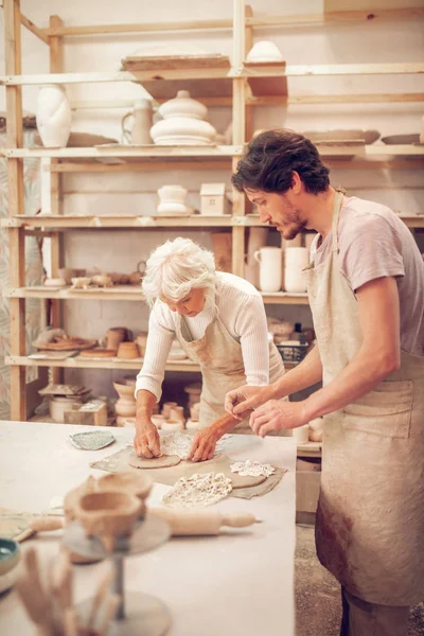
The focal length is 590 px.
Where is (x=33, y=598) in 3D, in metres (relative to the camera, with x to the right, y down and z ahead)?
(-0.23, 0.36, 0.76)

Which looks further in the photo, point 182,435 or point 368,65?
point 368,65

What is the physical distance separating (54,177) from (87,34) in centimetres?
105

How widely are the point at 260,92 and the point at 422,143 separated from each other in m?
1.14

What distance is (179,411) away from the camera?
147 inches

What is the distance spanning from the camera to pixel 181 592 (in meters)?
1.15

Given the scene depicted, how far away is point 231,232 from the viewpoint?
3867mm

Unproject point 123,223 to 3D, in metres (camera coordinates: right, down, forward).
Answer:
(-0.54, -0.58, 3.60)

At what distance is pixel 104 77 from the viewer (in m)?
3.56

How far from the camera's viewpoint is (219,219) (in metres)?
3.51

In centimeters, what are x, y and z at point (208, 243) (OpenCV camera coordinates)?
(-3, -53, 421)

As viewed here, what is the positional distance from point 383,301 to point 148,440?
93cm

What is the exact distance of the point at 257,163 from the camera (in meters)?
1.75

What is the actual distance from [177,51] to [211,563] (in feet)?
9.95

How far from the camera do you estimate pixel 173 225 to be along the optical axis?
3.56m

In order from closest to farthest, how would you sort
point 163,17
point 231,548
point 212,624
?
1. point 212,624
2. point 231,548
3. point 163,17

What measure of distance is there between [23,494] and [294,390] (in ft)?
3.14

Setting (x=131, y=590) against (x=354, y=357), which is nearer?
(x=131, y=590)

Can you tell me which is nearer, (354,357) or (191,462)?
(354,357)

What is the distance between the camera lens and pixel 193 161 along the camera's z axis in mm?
4055

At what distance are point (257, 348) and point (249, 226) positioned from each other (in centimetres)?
153

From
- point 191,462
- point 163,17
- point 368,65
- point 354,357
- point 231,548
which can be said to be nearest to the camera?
point 231,548

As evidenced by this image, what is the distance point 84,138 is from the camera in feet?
12.8
